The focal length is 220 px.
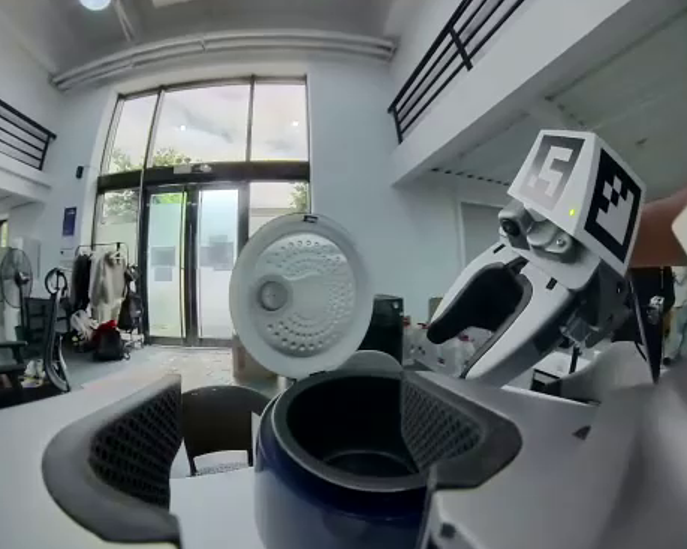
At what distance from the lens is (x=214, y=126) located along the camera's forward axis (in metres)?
3.275

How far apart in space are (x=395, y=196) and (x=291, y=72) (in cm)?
325.7

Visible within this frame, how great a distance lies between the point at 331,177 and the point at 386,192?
0.970 m

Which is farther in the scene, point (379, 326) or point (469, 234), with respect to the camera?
point (469, 234)

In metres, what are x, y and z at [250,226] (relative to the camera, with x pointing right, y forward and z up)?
(-1.505, 3.471, 0.794)

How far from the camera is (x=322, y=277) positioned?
39.1cm

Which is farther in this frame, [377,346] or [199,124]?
[199,124]

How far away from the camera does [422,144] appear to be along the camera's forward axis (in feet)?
9.319

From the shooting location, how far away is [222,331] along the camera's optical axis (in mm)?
3342

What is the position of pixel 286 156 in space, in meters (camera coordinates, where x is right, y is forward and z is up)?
(-0.939, 3.612, 2.083)

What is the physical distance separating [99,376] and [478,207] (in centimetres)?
672.4

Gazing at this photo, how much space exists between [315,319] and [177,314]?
152.95 inches

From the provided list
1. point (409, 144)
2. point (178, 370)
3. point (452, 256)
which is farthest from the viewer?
point (452, 256)

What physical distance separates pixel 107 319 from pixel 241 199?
3007 millimetres

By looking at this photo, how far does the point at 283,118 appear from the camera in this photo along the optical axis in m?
3.609

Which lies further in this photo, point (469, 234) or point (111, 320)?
point (469, 234)

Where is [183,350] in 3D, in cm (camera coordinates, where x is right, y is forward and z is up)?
(-247.4, 295.0, -125.2)

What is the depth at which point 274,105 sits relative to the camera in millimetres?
3570

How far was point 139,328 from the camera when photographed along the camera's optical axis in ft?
9.291

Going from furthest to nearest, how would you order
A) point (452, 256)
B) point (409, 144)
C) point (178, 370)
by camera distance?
1. point (452, 256)
2. point (409, 144)
3. point (178, 370)

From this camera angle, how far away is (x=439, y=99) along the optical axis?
2.667 meters

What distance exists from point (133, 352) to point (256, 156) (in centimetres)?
388.1

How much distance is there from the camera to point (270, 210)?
11.666 feet
